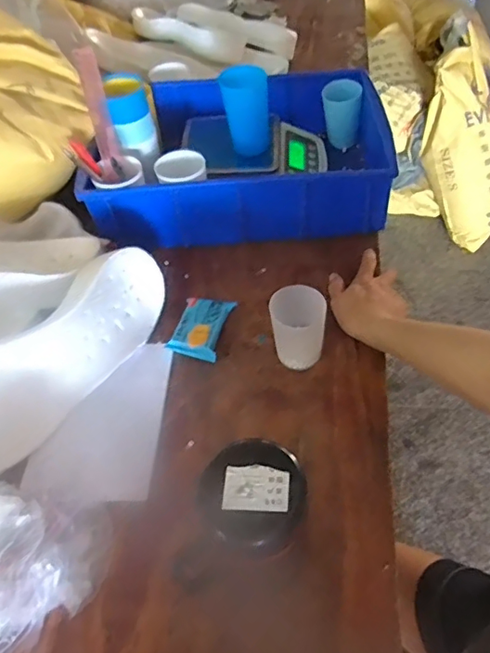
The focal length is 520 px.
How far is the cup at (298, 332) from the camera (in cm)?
57.0
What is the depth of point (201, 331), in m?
0.610
